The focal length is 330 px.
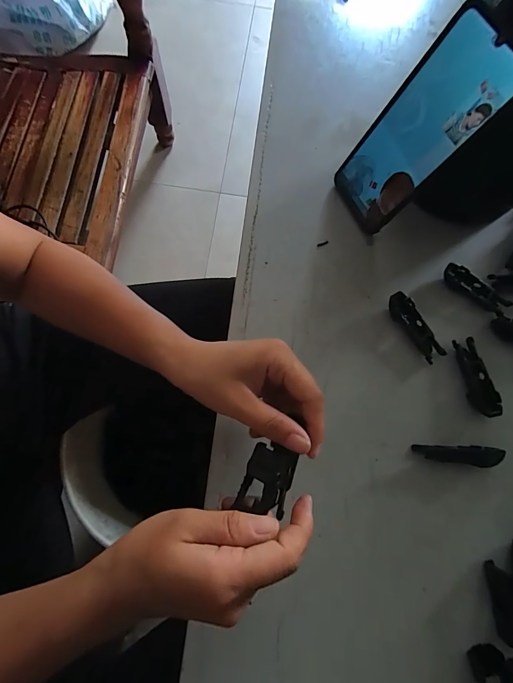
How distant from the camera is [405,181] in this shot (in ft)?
0.99

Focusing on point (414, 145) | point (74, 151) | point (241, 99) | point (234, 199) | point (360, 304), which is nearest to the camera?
point (414, 145)

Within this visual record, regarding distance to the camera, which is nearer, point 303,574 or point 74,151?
point 303,574

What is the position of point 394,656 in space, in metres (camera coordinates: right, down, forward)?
(0.109, 0.248, 0.284)

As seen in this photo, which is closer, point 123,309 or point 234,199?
point 123,309

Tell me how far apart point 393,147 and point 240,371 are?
24.5 centimetres

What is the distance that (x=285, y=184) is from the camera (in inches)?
14.35

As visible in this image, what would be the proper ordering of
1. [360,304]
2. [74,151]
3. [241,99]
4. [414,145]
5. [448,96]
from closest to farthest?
[448,96] < [414,145] < [360,304] < [74,151] < [241,99]

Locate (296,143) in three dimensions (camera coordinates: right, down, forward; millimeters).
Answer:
(46, -231, 377)

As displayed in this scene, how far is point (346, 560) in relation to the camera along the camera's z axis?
0.29m

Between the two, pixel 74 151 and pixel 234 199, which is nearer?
pixel 74 151

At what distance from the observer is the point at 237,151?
3.462ft

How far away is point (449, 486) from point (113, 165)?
29.33 inches

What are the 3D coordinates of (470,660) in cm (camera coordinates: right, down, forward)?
(16.8, 24.9, 28.4)

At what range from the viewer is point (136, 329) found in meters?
0.26

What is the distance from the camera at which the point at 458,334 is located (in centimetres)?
33.7

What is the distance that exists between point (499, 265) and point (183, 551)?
39.5cm

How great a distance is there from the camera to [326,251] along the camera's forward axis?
350 millimetres

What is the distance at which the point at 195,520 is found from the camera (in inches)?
8.11

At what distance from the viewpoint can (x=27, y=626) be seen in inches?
8.26

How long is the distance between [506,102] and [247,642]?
0.44 metres

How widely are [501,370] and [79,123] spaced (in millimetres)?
854

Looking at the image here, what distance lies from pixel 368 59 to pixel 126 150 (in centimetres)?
46.8
